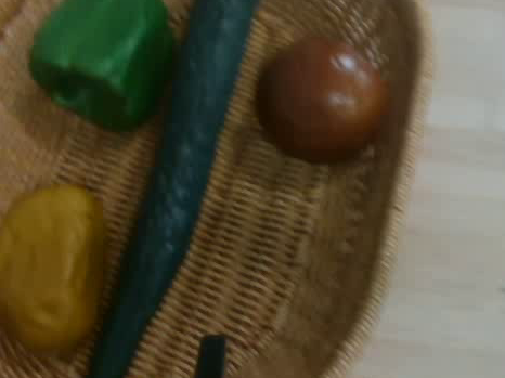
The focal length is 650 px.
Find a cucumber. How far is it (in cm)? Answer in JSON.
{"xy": [179, 172], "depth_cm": 37.7}
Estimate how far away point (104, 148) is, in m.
0.426
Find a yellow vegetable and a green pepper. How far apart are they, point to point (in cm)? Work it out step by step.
Yellow vegetable: pixel (44, 266), depth ~ 36.0 cm
Green pepper: pixel (102, 51), depth ~ 38.9 cm
Gap across the image ~ 12.9 cm
Depth gap = 38.9 - 36.0 = 2.9 cm
Distance = sqrt(gap across the image**2 + depth gap**2) = sqrt(12.9**2 + 2.9**2) = 13.2 cm
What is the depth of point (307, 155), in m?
0.399
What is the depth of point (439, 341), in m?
0.370
